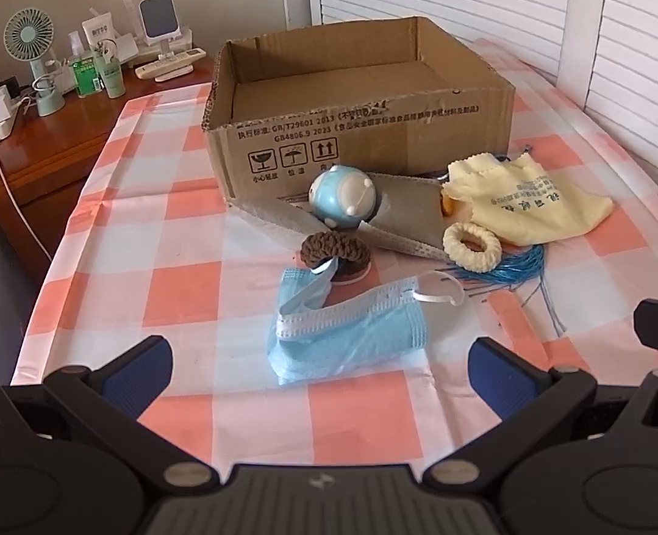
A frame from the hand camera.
Q1. How far do you reckon the open cardboard box near x=363, y=129 is from the grey mask near x=400, y=214?
A1. 7.1 cm

Q2. Figure out whether the blue-white ball toy near x=343, y=196 or the blue face mask near x=345, y=330 is nearer the camera.
A2. the blue face mask

Q3. Measure pixel x=250, y=237 to the brown scrunchie near x=334, y=247, straight line.
A3. 10.0 cm

Q4. How far back from the yellow cloth near x=528, y=199 is the wooden nightstand near x=83, y=129 along the optical axis?
A4. 31.2 cm

Q5. Determine the distance from the cream scrunchie near x=471, y=246 to the yellow cloth near x=528, y=199.
A5. 6.1 cm

